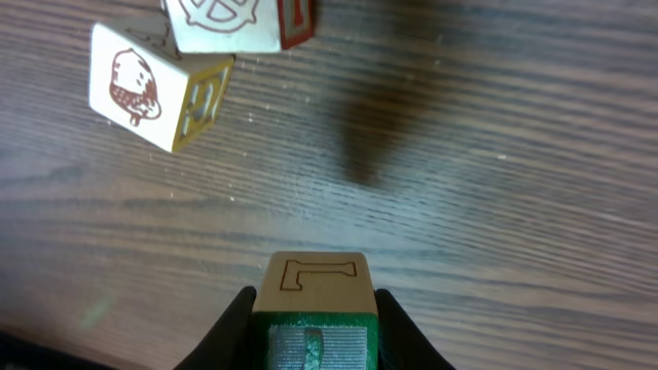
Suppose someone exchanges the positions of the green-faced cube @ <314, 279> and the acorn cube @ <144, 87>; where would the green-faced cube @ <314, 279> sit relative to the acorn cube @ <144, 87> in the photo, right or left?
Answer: left
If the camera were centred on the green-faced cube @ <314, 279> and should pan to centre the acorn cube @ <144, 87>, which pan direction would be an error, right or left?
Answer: right
